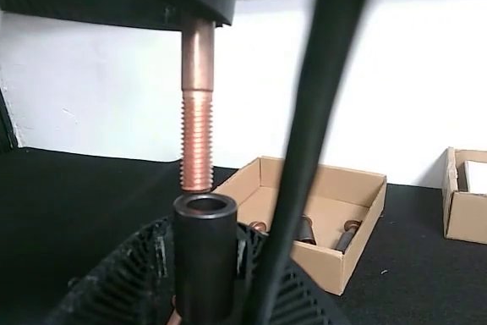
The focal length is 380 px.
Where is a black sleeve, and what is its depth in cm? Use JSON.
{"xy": [204, 275], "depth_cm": 11.4}
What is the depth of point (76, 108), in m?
0.64
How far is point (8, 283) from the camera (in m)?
0.37
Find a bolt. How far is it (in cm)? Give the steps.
Location: (197, 131)
Edge pixels: (195, 192), (198, 19)
Apparent size = sqrt((198 - 195)**2 + (192 - 19)**2) = 173 px
Actual size ~ 5.0 cm
Distance = focal length * actual size / apparent size = 380 * 5.0 / 173 = 11.0 cm
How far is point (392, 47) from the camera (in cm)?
41.6
